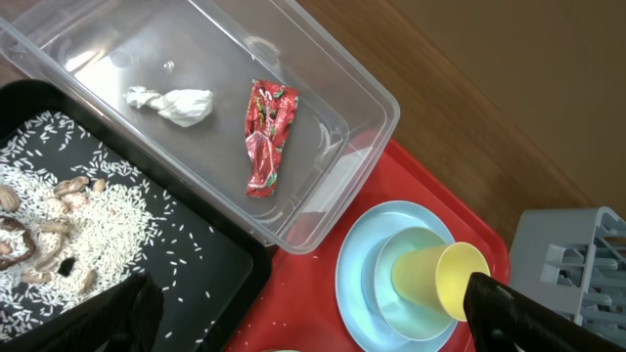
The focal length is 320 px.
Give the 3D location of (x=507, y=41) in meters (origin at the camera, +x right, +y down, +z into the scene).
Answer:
(0.349, -0.244, 0.567)

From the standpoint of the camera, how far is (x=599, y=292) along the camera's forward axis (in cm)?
50.3

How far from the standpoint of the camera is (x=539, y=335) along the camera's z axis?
6.4cm

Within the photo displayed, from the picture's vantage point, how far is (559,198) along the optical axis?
1.823ft

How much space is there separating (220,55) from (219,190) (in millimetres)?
157

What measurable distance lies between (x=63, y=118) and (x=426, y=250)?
38.2cm

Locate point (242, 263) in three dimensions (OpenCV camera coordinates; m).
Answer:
(-0.074, 0.089, 0.325)

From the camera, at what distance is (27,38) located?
0.963ft

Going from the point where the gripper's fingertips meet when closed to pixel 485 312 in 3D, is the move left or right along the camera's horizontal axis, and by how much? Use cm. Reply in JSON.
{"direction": "right", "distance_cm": 4.7}

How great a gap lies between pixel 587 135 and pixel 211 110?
70.4cm

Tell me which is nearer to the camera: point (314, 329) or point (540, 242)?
point (314, 329)

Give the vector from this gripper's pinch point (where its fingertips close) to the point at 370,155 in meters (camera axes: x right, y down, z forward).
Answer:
(0.053, -0.053, 0.201)

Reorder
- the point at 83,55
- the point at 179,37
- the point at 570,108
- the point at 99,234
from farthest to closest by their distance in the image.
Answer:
the point at 570,108
the point at 179,37
the point at 83,55
the point at 99,234

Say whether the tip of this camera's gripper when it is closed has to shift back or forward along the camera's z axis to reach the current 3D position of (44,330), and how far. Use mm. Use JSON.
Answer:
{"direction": "back", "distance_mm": 34}

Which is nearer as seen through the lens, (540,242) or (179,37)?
(179,37)

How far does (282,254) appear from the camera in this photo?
0.340m

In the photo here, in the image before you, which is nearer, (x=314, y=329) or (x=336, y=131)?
(x=314, y=329)

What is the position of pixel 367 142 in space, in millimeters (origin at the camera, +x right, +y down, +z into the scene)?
(54, -35, 326)

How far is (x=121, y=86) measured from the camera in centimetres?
31.6

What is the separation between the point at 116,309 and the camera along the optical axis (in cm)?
7.5

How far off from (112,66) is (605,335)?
29.59 inches

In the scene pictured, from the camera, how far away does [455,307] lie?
1.007 ft

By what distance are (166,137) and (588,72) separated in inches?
31.67

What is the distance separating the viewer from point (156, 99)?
305 millimetres

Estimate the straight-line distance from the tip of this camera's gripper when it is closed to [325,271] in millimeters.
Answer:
272

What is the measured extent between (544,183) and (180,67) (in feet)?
1.959

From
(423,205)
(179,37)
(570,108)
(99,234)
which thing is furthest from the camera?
(570,108)
